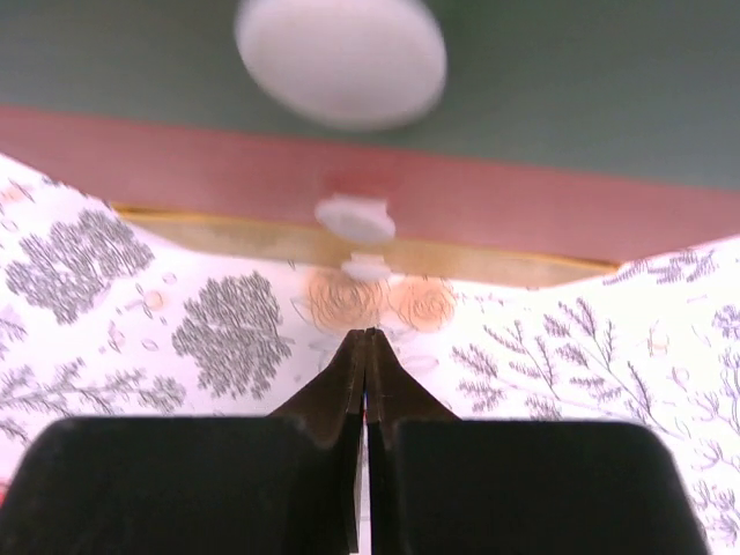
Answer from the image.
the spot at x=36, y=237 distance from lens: 23.6 cm
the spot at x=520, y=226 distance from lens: 12.4 cm
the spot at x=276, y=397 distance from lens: 22.6 cm
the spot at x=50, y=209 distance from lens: 23.7 cm
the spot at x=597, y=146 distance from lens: 7.5 cm
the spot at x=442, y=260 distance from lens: 18.4 cm
